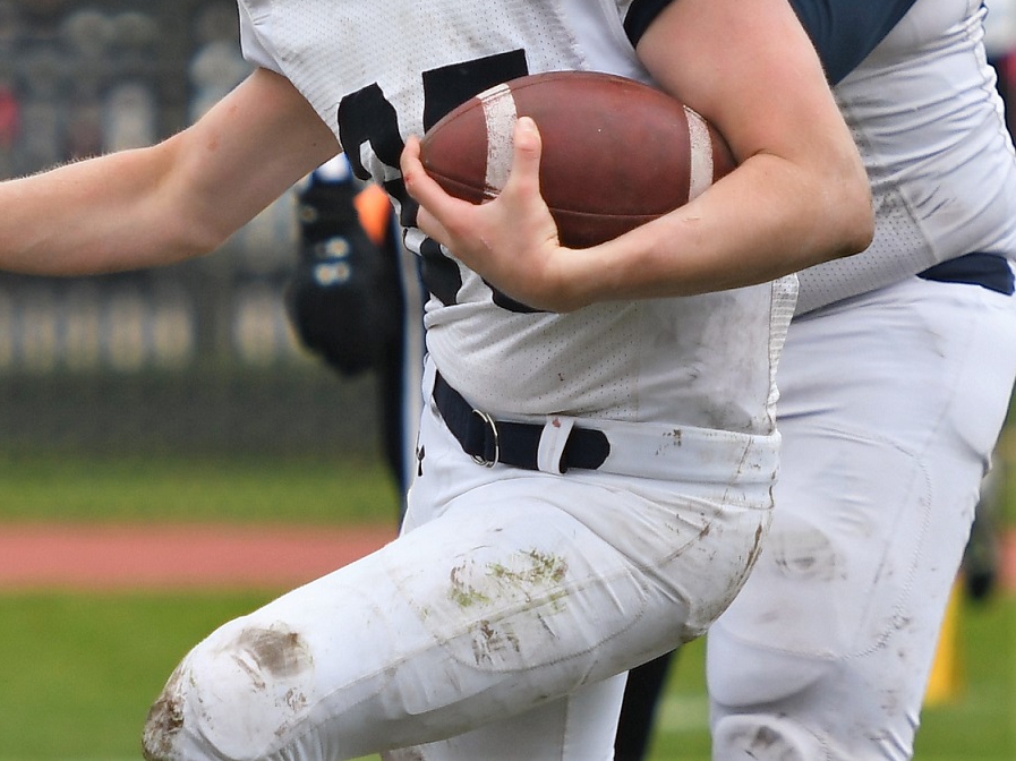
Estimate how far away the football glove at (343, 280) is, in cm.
1650.0
